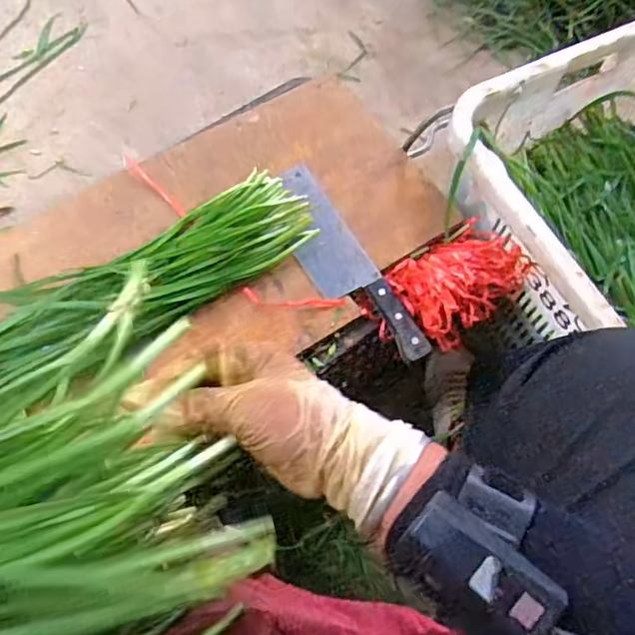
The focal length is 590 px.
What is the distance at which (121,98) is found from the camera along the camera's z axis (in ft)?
3.683

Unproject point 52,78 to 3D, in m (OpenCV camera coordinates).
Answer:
(-0.509, -0.459, 1.129)

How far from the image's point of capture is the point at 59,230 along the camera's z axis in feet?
2.142

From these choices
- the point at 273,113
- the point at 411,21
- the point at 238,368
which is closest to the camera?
the point at 238,368

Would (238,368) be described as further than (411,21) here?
No

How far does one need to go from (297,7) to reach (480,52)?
1.284 ft

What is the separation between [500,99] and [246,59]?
64.7 cm

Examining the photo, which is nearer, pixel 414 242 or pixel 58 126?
pixel 414 242

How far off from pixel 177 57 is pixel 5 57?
1.097 feet

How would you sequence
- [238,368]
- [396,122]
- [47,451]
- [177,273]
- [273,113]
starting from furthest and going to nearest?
[396,122], [273,113], [177,273], [238,368], [47,451]

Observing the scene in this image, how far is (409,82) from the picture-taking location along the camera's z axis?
43.45 inches

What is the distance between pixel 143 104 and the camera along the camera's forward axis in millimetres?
1117

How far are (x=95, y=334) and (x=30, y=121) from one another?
38.17 inches

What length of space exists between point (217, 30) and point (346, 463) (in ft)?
3.637

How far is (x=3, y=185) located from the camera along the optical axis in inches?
40.10

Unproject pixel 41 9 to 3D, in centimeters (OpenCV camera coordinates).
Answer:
(-55.7, -62.1, 118.6)

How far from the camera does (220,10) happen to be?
1193mm

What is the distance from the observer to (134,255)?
1.979ft

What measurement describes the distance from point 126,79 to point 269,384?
1.010 meters

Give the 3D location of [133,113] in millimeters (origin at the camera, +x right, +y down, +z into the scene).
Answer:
(-347, -384, 1108)

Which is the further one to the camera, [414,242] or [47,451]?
[414,242]

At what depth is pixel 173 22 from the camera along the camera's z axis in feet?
3.869

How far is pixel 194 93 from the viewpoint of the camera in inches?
44.30
